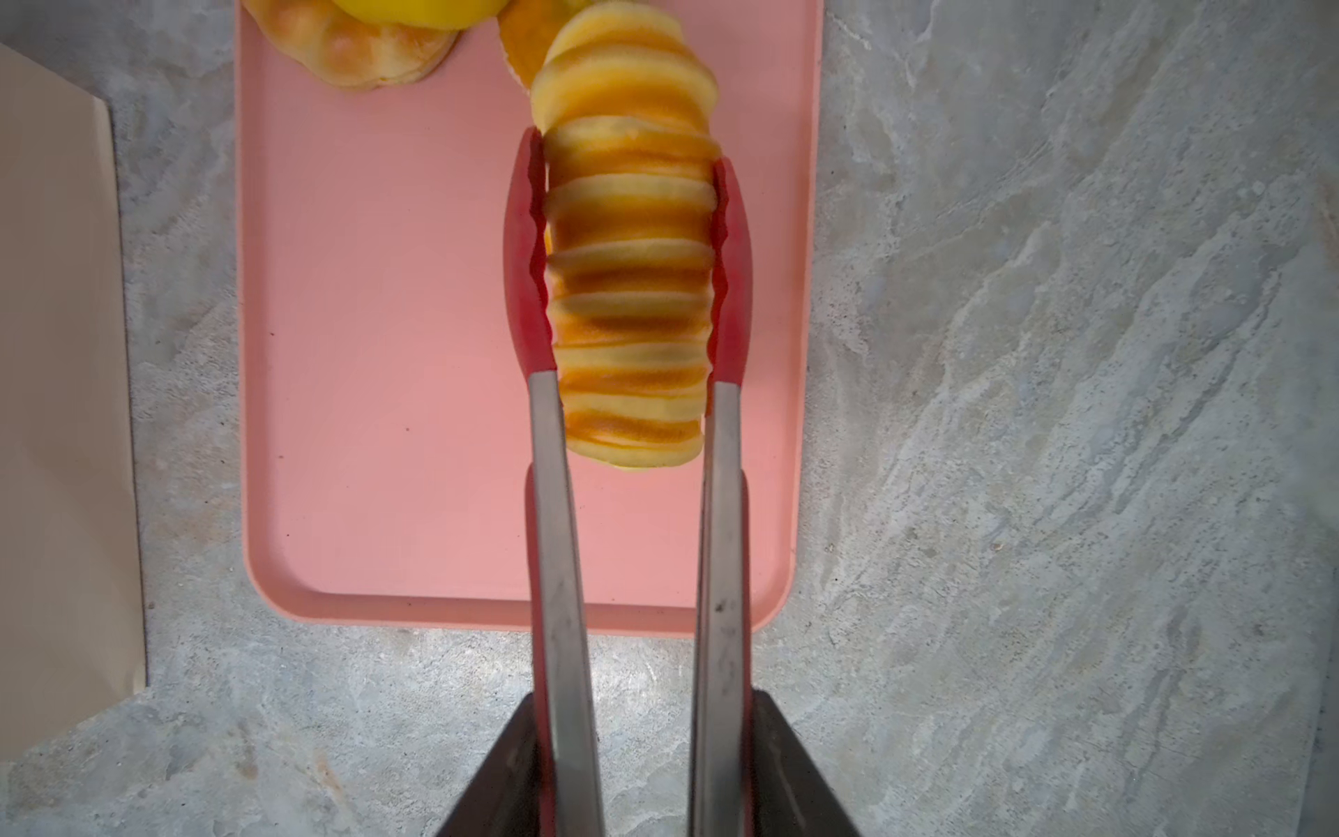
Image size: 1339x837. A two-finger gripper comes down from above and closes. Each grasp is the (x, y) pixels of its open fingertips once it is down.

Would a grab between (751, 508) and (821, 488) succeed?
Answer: Yes

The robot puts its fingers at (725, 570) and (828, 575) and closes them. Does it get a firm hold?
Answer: No

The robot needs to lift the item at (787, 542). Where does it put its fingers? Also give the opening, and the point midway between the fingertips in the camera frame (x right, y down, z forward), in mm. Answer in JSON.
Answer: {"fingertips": [[769, 408], [821, 415]], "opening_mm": 26, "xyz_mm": [74, -18, 231]}

